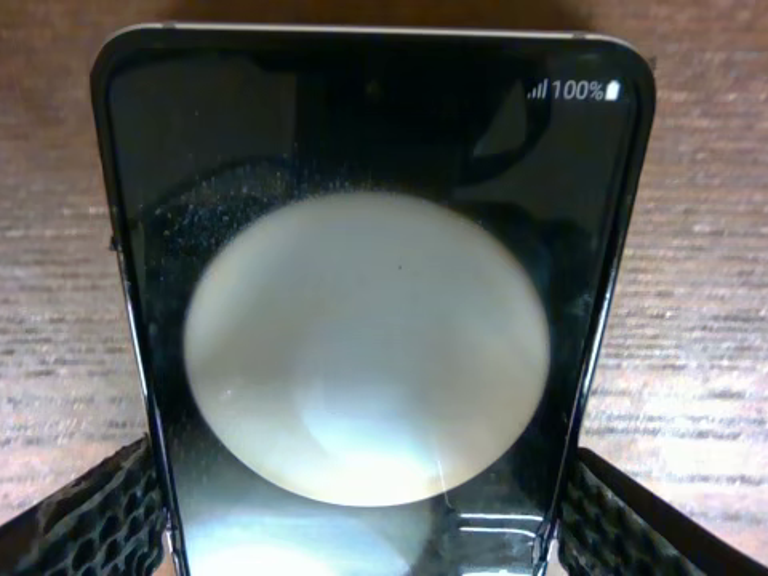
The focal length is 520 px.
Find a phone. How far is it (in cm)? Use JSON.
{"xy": [373, 176], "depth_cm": 6.9}
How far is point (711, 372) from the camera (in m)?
0.089
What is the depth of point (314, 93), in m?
0.065
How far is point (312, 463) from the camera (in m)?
0.085
